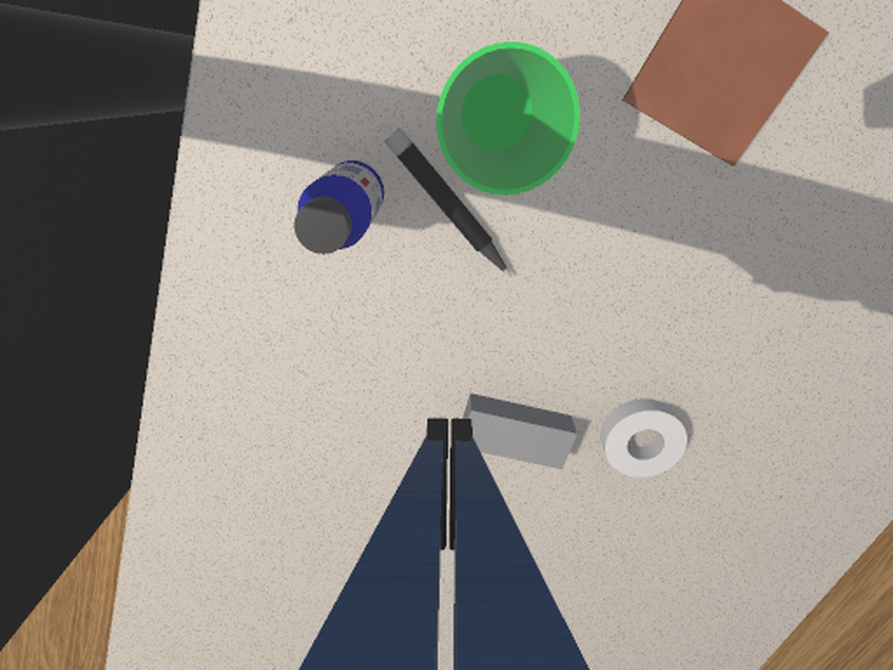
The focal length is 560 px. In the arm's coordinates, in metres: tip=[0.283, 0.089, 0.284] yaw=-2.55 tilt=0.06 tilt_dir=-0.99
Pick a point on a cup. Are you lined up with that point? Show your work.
Cup: at (508, 117)
Spot straight below the gripper: (453, 211)
Gap right in the image: about 0.038 m
Gap up in the image: about 0.064 m
Image right, in the arm's axes = (cos(yaw), sin(yaw)) = (cos(-2.55), sin(-2.55)) = (-0.830, -0.558)
Image up, in the arm's axes = (-sin(yaw), cos(yaw)) = (0.558, -0.830)
Move = gap right * image right + gap up * image up = 0.038 * (-0.830, -0.558) + 0.064 * (0.558, -0.830) = (0.004, -0.074) m
New position = tip + move = (0.283, 0.089) + (0.004, -0.074) = (0.287, 0.015) m
Length of the move = sqrt(0.004^2 + (-0.074)^2) = 0.074 m
Lined up (within 0.02 m)? 0.074 >= 0.02, so no
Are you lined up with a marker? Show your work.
Marker: at (443, 196)
Spot straight below the gripper: (453, 211)
Gap right in the image: about -0.007 m
Gap up in the image: about 0.011 m
Image right, in the arm's axes = (cos(yaw), sin(yaw)) = (cos(-2.55), sin(-2.55)) = (-0.830, -0.558)
Image up, in the arm's axes = (-sin(yaw), cos(yaw)) = (0.558, -0.830)
Move = gap right * image right + gap up * image up = -0.007 * (-0.830, -0.558) + 0.011 * (0.558, -0.830) = (0.012, -0.005) m
New position = tip + move = (0.283, 0.089) + (0.012, -0.005) = (0.295, 0.084) m
Length of the move = sqrt(0.012^2 + (-0.005)^2) = 0.013 m
Lined up (within 0.02 m)? 0.013 < 0.02, so yes
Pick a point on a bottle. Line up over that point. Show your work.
Bottle: at (339, 208)
Spot straight below the gripper: (453, 211)
Gap right in the image: about -0.063 m
Gap up in the image: about 0.022 m
Image right, in the arm's axes = (cos(yaw), sin(yaw)) = (cos(-2.55), sin(-2.55)) = (-0.830, -0.558)
Image up, in the arm's axes = (-sin(yaw), cos(yaw)) = (0.558, -0.830)
Move = gap right * image right + gap up * image up = -0.063 * (-0.830, -0.558) + 0.022 * (0.558, -0.830) = (0.065, 0.017) m
New position = tip + move = (0.283, 0.089) + (0.065, 0.017) = (0.348, 0.106) m
Length of the move = sqrt(0.065^2 + 0.017^2) = 0.067 m
Already lined up (within 0.02 m)? 0.067 >= 0.02, so no
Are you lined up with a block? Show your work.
Block: at (520, 431)
Spot straight below the gripper: (453, 211)
Gap right in the image: about 0.059 m
Gap up in the image: about -0.181 m
Image right, in the arm's axes = (cos(yaw), sin(yaw)) = (cos(-2.55), sin(-2.55)) = (-0.830, -0.558)
Image up, in the arm's axes = (-sin(yaw), cos(yaw)) = (0.558, -0.830)
Move = gap right * image right + gap up * image up = 0.059 * (-0.830, -0.558) + (-0.181) * (0.558, -0.830) = (-0.150, 0.117) m
New position = tip + move = (0.283, 0.089) + (-0.150, 0.117) = (0.133, 0.206) m
Length of the move = sqrt((-0.150)^2 + 0.117^2) = 0.190 m
Lined up (within 0.02 m)? 0.190 >= 0.02, so no
